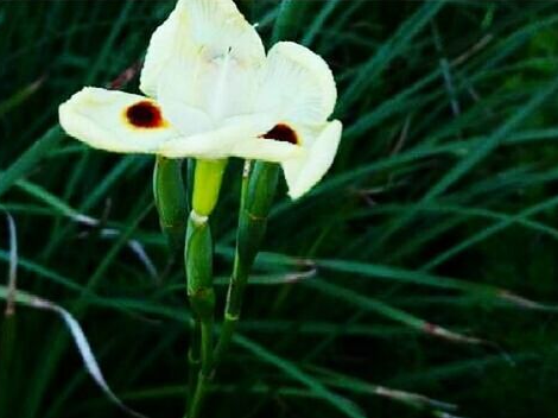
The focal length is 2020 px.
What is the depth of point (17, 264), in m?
0.614
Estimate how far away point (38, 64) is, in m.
0.665
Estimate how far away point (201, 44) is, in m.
0.481
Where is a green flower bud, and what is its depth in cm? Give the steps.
Position in the image: (171, 198)
Edge pixels: (163, 156), (176, 247)
Size in pixels = √((176 - 163)² + (247 - 156)²) = 92 px
Physical size ≈ 2.1 cm
Distance from the camera = focal length · physical size / size in pixels = 2020 · 2.1 / 92 = 46.1 cm
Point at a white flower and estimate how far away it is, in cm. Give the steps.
Position in the image: (217, 99)
Edge pixels: (68, 99), (333, 107)
Size in pixels = √((333 - 68)² + (107 - 99)²) = 265 px
Physical size ≈ 6.1 cm
Distance from the camera = focal length · physical size / size in pixels = 2020 · 6.1 / 265 = 46.5 cm
